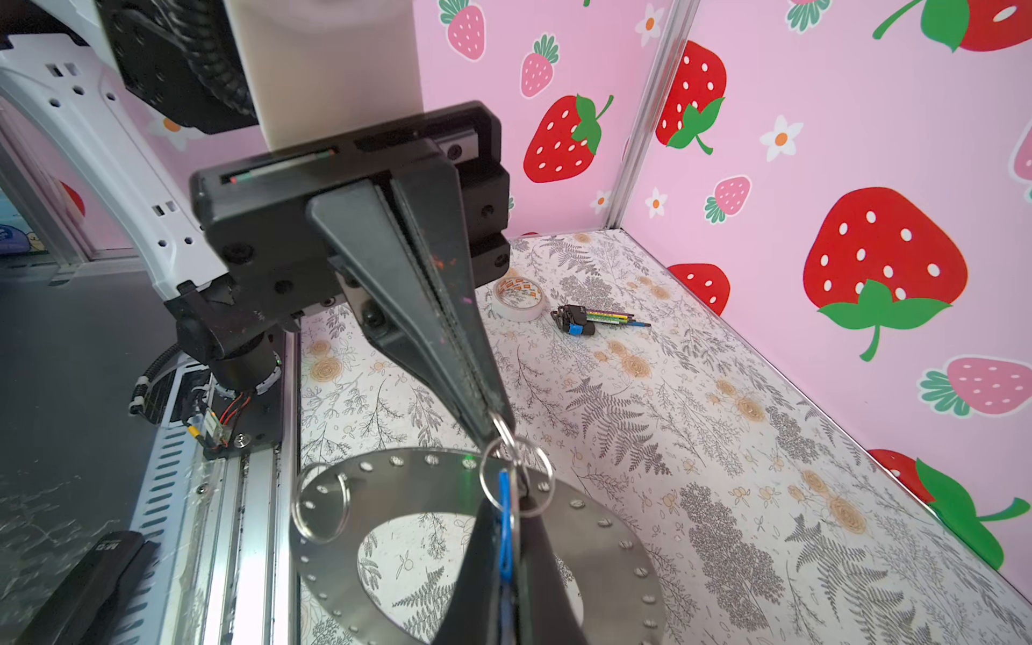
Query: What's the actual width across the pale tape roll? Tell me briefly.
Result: The real width of the pale tape roll is roughly 8.7 centimeters.
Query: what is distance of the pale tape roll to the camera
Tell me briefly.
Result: The camera sees the pale tape roll at a depth of 61.6 centimeters.
